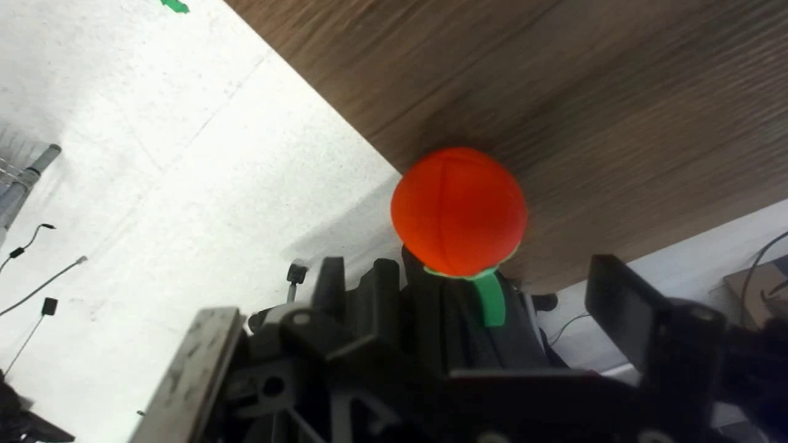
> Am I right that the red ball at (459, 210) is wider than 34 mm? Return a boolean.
true
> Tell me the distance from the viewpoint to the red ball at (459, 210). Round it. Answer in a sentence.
The red ball at (459, 210) sits 0.17 m from the camera.
